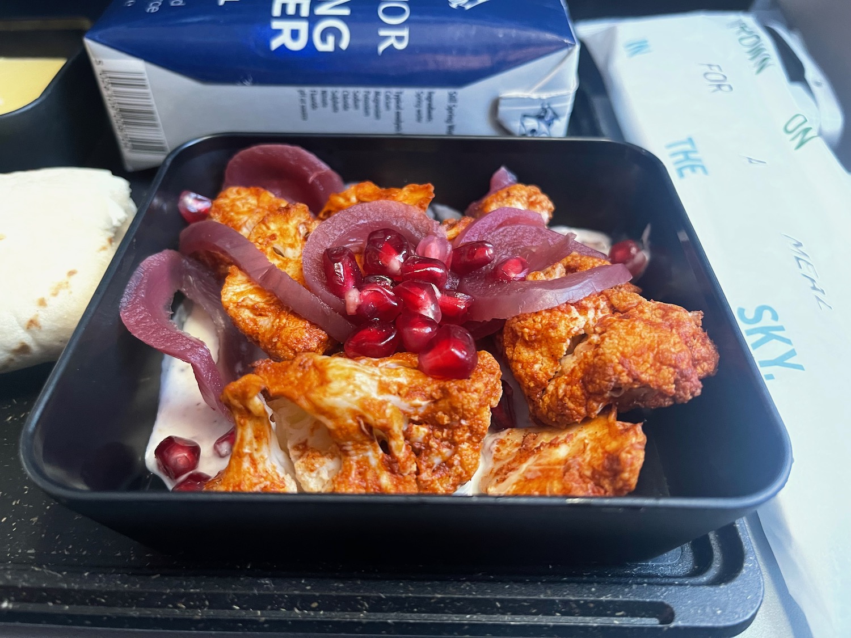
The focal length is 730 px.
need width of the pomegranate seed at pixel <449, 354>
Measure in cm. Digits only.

0.9

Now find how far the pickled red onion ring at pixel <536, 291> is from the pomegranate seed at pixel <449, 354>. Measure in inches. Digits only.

0.9

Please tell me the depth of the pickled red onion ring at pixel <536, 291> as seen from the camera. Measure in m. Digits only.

0.141

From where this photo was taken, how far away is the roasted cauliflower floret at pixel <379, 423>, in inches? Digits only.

4.9

